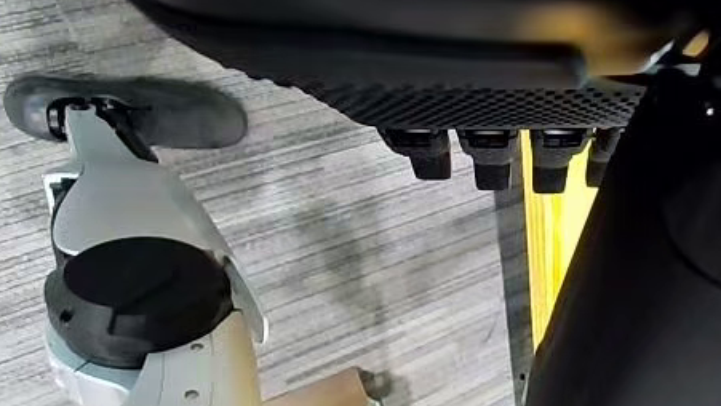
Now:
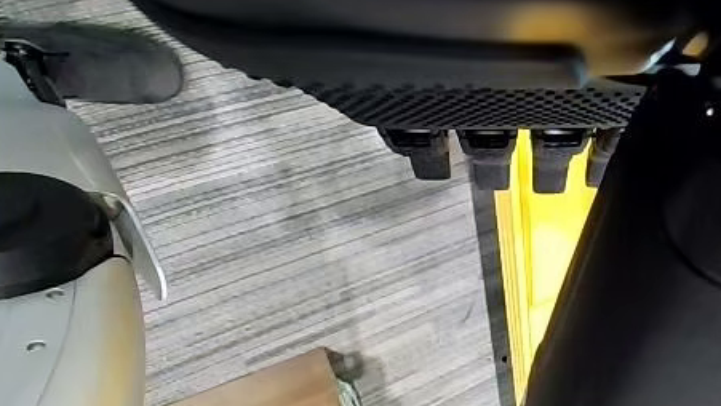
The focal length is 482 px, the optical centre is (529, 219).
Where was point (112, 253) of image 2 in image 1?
[233, 307]
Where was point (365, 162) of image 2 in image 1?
[402, 195]
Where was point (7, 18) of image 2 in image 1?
[92, 73]
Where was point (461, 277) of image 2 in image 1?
[485, 299]
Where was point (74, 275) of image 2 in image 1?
[209, 329]
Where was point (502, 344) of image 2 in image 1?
[521, 362]
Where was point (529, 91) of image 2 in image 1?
on the gripper
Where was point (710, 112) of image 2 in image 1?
on the gripper
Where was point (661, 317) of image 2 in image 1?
on the gripper
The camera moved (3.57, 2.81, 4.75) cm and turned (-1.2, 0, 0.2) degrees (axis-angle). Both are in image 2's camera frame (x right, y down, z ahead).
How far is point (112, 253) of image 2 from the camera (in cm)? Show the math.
Same point in image 1: (233, 307)
Lens distortion: small
Without the rotation = (233, 307) rotated by (1.2, 0, -0.2) degrees = (234, 298)
Parallax in x = 234 - 112 = 122 px
Pixels from centre = 234 - 529 = -295 px
Depth = (focal length * move right - pixels from centre * move ahead) / parallax = (482 * 3.57 - (-295) * 4.75) / 122 = (1720.74 - (-1401.25)) / 122 = 3121.99 / 122 = 25.6 cm
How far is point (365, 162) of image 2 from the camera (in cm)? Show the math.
Same point in image 1: (402, 195)
Lens distortion: small
Without the rotation = (402, 195) rotated by (1.2, 0, -0.2) degrees = (402, 185)
Parallax in x = 402 - 365 = 37 px
Pixels from centre = 402 - 529 = -127 px
Depth = (focal length * move right - pixels from centre * move ahead) / parallax = (482 * 3.57 - (-127) * 4.75) / 37 = (1720.74 - (-603.25)) / 37 = 2323.99 / 37 = 62.8 cm
